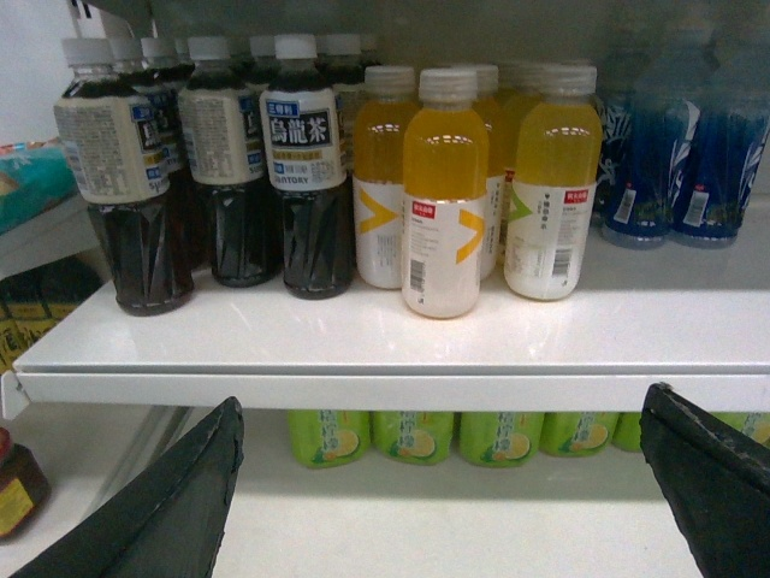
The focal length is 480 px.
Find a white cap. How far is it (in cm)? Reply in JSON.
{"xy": [292, 47], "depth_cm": 34.2}
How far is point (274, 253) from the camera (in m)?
0.454
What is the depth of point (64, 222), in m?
0.491
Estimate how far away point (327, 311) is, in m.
0.411
